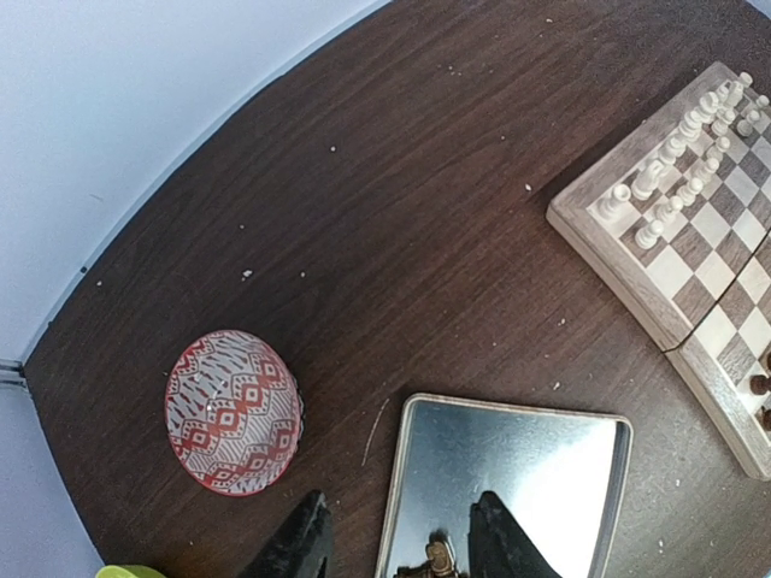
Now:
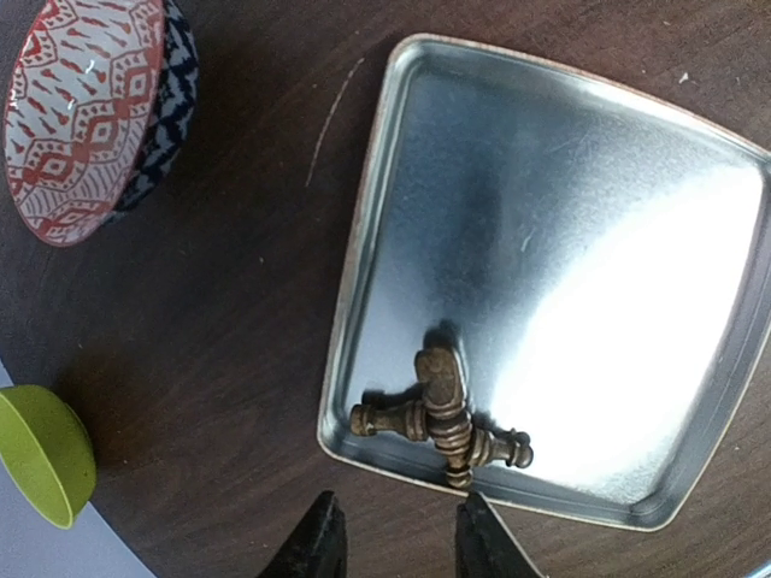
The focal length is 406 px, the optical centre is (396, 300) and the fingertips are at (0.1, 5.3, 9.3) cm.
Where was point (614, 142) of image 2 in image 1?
[517, 432]
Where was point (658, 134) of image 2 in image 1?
[541, 422]
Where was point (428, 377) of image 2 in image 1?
[433, 556]
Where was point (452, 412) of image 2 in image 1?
[447, 572]
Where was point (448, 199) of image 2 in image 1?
[436, 471]
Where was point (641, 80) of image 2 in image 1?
[532, 394]
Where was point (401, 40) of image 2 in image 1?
[408, 396]
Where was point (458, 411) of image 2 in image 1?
[450, 571]
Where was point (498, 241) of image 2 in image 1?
[462, 488]
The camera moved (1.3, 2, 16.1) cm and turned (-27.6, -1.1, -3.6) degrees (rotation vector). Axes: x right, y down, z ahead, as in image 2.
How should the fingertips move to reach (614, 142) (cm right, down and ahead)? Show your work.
Same point in image 1: (517, 432)
Lens distortion: too large to triangulate
Depth by eye ≈ 12.3 cm
Right of the camera ≈ 7.8 cm
Down from the camera ≈ -5.6 cm
Offset = (right, down, depth) - fingertips = (7.8, -5.6, 12.3) - (0.1, 5.3, 9.3) = (7.7, -10.9, 3.0) cm
Between the fingers? no
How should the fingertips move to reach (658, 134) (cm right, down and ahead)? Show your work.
Same point in image 1: (541, 422)
Lens distortion: too large to triangulate
Depth by eye ≈ 11.8 cm
Right of the camera ≈ 9.5 cm
Down from the camera ≈ -6.0 cm
Offset = (right, down, depth) - fingertips = (9.5, -6.0, 11.8) - (0.1, 5.3, 9.3) = (9.4, -11.3, 2.5) cm
Between the fingers? no
